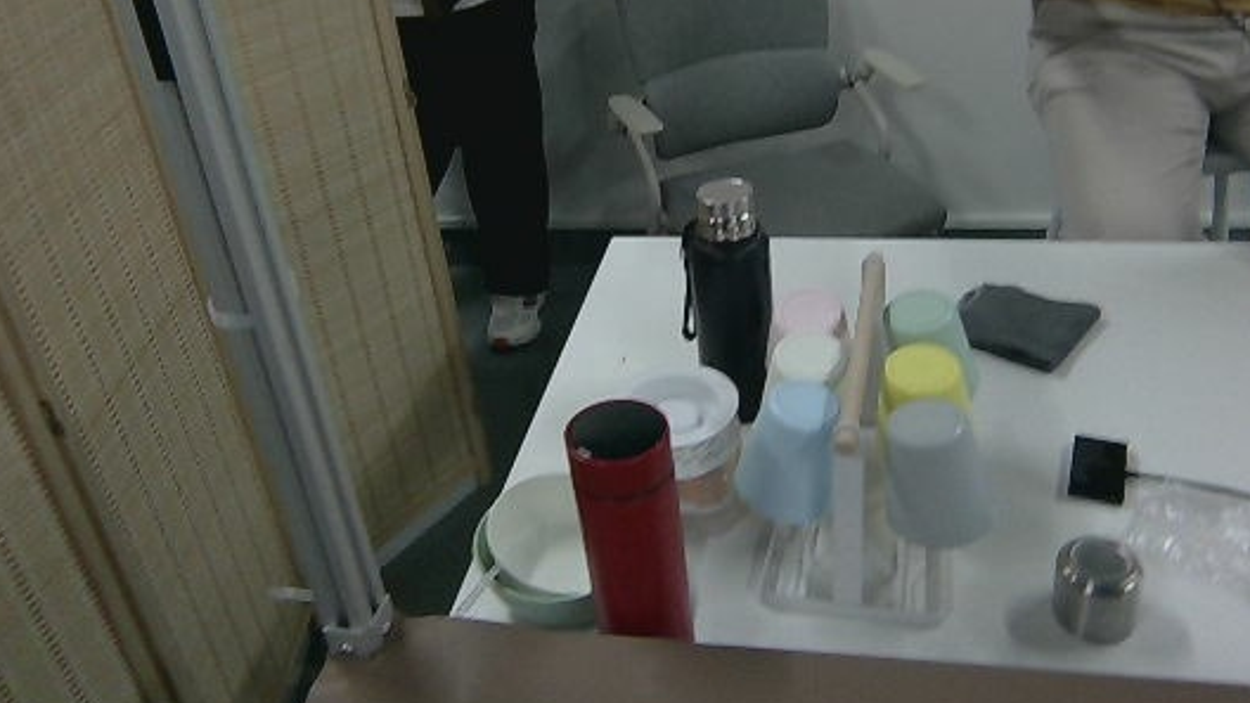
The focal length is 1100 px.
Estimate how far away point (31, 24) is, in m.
1.073
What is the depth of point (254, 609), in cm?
145.9
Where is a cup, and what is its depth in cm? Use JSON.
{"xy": [782, 479], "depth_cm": 76.9}
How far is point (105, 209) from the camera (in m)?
1.176
